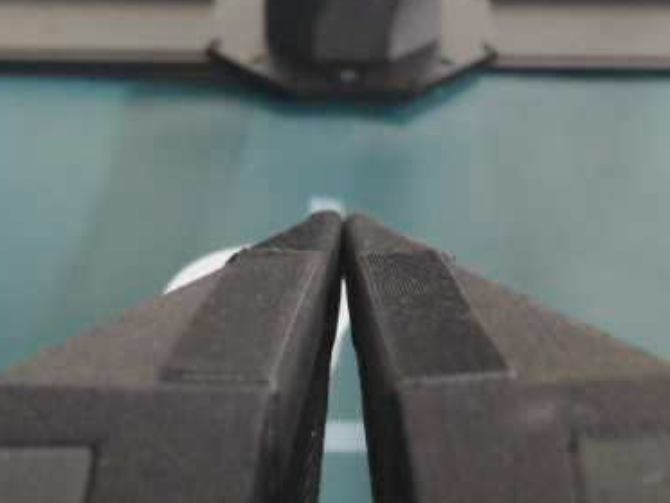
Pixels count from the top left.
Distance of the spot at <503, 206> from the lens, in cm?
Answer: Approximately 64.5 cm.
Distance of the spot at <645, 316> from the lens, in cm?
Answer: Approximately 55.9 cm.
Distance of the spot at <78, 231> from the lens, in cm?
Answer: Approximately 63.2 cm.
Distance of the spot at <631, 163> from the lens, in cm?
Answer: Approximately 68.1 cm.
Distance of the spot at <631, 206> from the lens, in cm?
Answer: Approximately 64.2 cm.
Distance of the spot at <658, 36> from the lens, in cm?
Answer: Approximately 83.1 cm.
